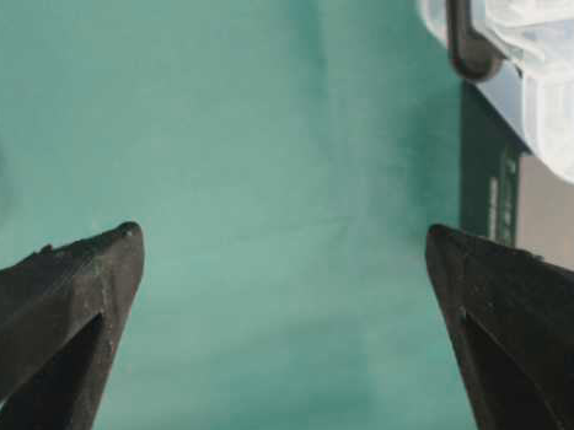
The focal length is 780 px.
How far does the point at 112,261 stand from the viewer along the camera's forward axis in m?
0.145

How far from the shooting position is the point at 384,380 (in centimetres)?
50.5

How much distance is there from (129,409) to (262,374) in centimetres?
8.7

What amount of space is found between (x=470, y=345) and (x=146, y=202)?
30.2 cm

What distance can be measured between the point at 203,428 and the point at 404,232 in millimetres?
185

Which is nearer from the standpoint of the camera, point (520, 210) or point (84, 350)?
point (84, 350)

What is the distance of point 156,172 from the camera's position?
1.353ft

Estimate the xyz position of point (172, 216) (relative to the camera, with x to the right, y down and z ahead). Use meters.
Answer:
(-0.062, 0.001, 0.426)

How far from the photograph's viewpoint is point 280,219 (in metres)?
0.436

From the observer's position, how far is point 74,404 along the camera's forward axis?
13.1 centimetres

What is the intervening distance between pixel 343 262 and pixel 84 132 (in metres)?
0.164

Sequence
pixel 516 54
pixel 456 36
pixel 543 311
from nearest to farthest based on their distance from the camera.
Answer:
pixel 543 311, pixel 516 54, pixel 456 36

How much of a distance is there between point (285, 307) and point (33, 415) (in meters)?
0.340

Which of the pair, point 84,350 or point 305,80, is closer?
point 84,350

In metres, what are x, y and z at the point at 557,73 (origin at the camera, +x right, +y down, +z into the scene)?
(0.082, -0.043, 0.238)

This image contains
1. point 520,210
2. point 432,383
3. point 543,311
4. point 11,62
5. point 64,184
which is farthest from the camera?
point 432,383

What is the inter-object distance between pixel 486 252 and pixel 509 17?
0.118 m

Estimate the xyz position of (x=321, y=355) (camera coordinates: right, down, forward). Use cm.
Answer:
(2.1, 8.8, 48.8)

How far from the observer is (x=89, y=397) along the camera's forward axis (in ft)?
0.448

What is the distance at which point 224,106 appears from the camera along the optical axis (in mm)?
399

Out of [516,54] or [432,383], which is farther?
[432,383]

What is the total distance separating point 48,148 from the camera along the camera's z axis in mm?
398

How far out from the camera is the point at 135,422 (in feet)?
1.633
